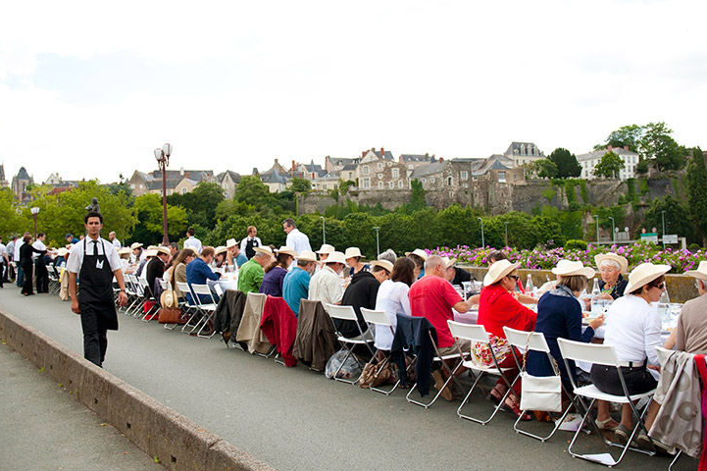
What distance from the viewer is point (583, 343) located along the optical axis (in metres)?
4.87

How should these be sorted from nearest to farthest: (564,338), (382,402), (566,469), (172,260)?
(566,469) < (564,338) < (382,402) < (172,260)

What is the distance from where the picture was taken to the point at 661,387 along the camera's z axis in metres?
4.52

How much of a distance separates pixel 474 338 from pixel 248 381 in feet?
9.63

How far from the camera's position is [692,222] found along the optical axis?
7908cm

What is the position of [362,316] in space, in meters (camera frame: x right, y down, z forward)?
(0.09, 0.89, 7.56)

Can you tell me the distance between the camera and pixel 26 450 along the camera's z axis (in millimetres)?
5275

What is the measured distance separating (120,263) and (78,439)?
2.38 meters

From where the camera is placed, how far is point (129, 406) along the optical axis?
17.5ft

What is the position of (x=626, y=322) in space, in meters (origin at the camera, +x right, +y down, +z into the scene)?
(2.00, 0.64, 5.10)

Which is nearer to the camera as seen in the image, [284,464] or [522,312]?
[284,464]

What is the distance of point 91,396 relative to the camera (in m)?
6.25

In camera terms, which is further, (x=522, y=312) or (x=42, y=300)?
(x=42, y=300)

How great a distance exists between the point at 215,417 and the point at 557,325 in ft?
10.2

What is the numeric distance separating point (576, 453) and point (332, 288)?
389 centimetres

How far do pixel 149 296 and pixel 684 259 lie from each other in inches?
391

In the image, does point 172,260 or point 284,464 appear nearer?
point 284,464

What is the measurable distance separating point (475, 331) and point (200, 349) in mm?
5136

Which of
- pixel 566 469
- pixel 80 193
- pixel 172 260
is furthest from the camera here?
pixel 80 193

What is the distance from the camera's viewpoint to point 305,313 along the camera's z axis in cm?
808

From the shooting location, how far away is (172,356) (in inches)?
366

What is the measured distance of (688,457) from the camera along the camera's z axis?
4942 millimetres

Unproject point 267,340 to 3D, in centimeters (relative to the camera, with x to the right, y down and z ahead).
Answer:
(-114, 139, 906)
